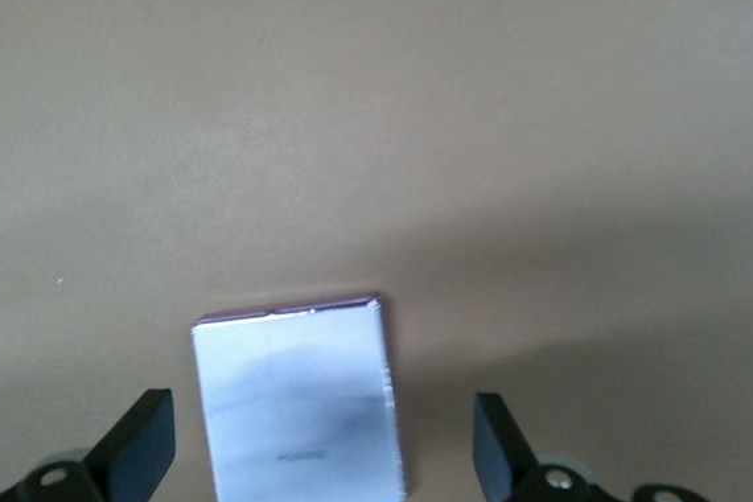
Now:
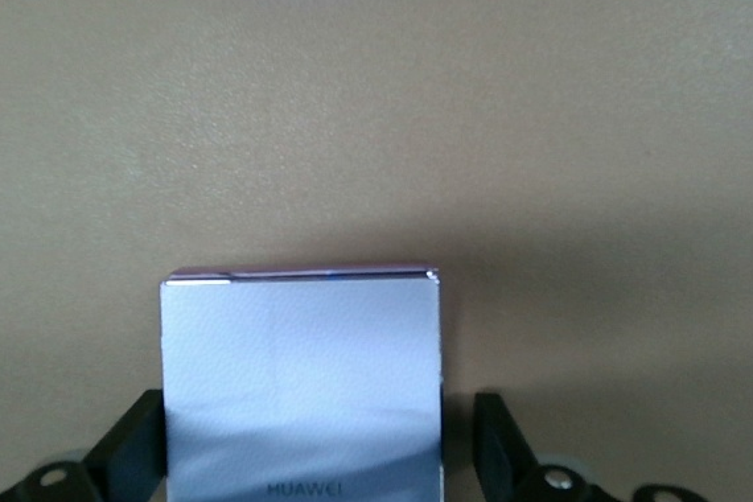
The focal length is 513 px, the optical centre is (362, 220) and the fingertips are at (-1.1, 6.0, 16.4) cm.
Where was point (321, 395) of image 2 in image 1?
[306, 392]
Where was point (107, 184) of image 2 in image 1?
[156, 251]
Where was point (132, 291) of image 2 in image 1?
[179, 326]
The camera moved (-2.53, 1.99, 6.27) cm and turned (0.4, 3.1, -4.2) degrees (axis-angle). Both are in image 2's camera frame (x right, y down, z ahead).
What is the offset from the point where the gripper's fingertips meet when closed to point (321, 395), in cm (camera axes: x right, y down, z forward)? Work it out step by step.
In image 1: (306, 392)
Lens distortion: small
Without the rotation = (306, 392) rotated by (-0.4, -3.1, 4.2) degrees = (265, 392)
Parallax in x = 265 - 321 = -56 px
Pixels from centre = 265 - 362 = -97 px
Depth = (focal length * move right - pixels from centre * move ahead) / parallax = (513 * (-2.53) - (-97) * 6.27) / (-56) = (-1297.89 - (-608.19)) / (-56) = -689.7 / (-56) = 12.3 cm
Right of the camera = (x - centre x) * depth / focal length = (321 - 362) * 12.3 / 513 = -1.0 cm
Down from the camera = (y - centre y) * depth / focal length = (395 - 220) * 12.3 / 513 = 4.2 cm
From the fingertips = (right, down, depth) - fingertips = (-1.0, 4.2, 12.3) - (-1.1, 6.0, 16.4) = (0.1, -1.8, -4.1) cm
Would closing now pinch that exact spot? no
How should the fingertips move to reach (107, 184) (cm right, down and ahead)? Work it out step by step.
In image 1: (156, 251)
Lens distortion: small
Without the rotation = (156, 251) rotated by (-0.4, -3.1, 4.2) degrees = (121, 239)
Parallax in y = 239 - 184 = 55 px
Pixels from centre = 239 - 220 = 19 px
Depth = (focal length * move down - pixels from centre * move ahead) / parallax = (513 * 1.99 - 19 * 6.27) / 55 = (1020.87 - 119.13) / 55 = 901.74 / 55 = 16.4 cm
Right of the camera = (x - centre x) * depth / focal length = (107 - 362) * 16.4 / 513 = -8.2 cm
Down from the camera = (y - centre y) * depth / focal length = (184 - 220) * 16.4 / 513 = -1.2 cm
From the fingertips = (right, down, depth) - fingertips = (-8.2, -1.2, 16.4) - (-1.1, 6.0, 16.4) = (-7.1, -7.2, 0.0) cm
Would closing now pinch that exact spot? no
